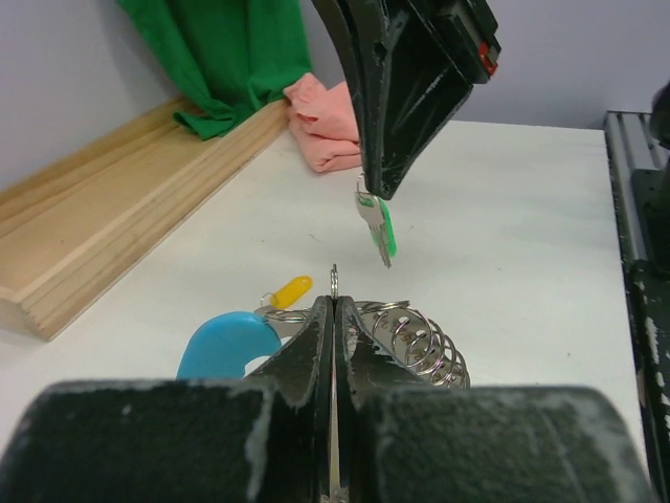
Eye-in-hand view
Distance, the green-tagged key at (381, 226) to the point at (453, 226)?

about 0.227 m

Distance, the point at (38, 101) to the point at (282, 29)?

about 0.374 m

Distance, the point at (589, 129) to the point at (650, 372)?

about 0.510 m

